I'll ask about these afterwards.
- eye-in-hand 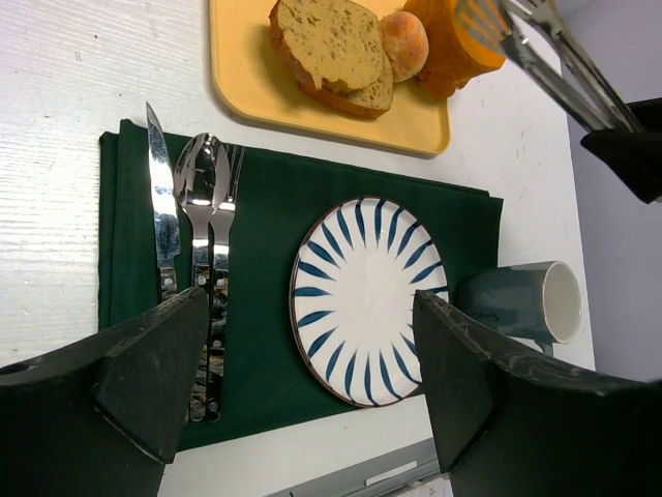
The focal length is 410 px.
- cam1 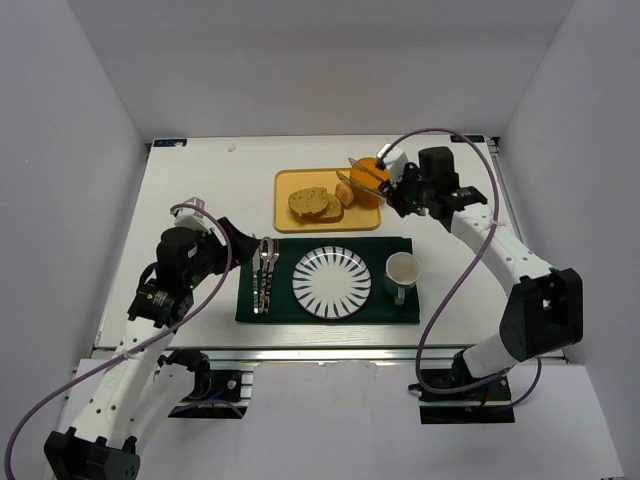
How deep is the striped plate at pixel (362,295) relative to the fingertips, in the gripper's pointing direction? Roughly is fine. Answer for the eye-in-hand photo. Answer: I'd say 14 centimetres.
